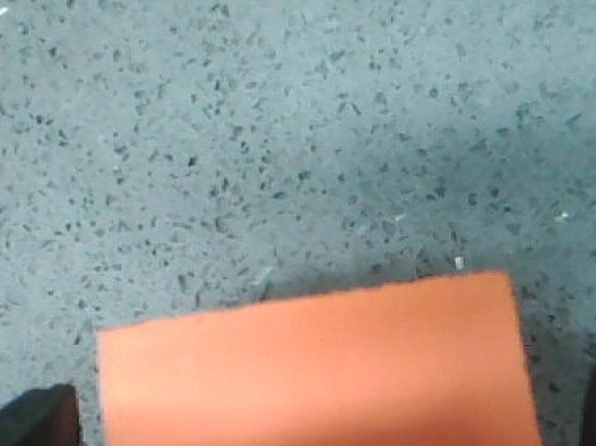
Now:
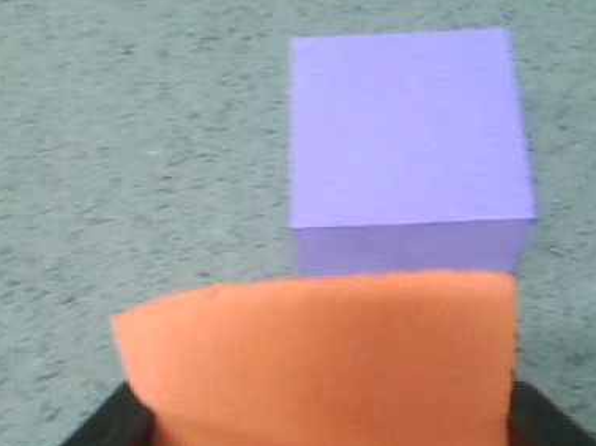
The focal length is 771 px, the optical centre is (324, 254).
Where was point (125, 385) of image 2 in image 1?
on the gripper
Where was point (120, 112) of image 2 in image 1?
out of view
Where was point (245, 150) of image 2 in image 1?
out of view
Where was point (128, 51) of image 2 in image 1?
out of view
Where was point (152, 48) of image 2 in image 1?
out of view
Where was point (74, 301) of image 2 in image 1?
out of view
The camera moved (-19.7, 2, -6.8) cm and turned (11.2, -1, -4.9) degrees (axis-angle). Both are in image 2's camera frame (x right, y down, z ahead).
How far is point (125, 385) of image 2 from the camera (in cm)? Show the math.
Same point in image 1: it moves with the camera, so can't triangulate
Depth by eye: about 11.3 cm
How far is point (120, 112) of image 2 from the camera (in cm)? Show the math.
Same point in image 1: out of view, so can't triangulate
Depth by eye: about 28.4 cm
